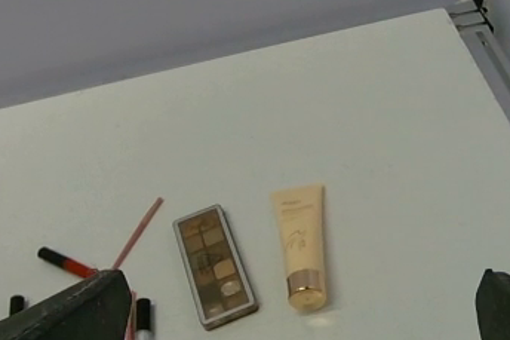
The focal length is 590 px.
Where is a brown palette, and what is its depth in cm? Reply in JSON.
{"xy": [220, 285], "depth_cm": 53.1}
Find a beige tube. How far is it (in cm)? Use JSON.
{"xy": [298, 207], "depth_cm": 56.3}
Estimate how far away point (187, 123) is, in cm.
69.1
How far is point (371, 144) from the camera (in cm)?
62.0
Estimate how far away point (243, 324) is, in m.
0.509
